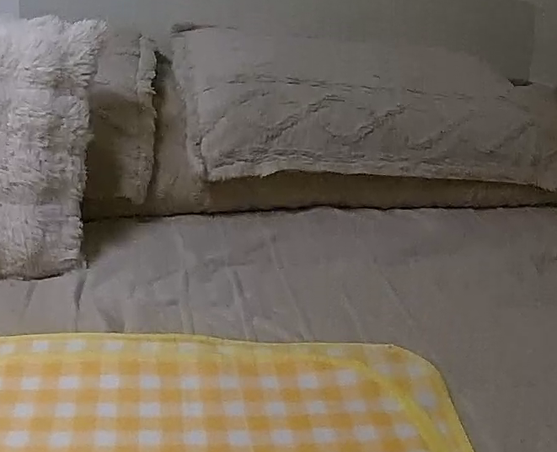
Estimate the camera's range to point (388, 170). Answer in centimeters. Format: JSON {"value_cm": 101.5}
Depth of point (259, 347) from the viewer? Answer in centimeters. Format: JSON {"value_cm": 64.9}
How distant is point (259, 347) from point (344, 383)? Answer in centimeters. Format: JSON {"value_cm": 10.0}
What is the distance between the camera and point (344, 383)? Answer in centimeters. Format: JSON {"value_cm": 60.5}
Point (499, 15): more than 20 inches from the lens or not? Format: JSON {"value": true}
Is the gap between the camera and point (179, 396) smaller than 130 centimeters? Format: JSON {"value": true}
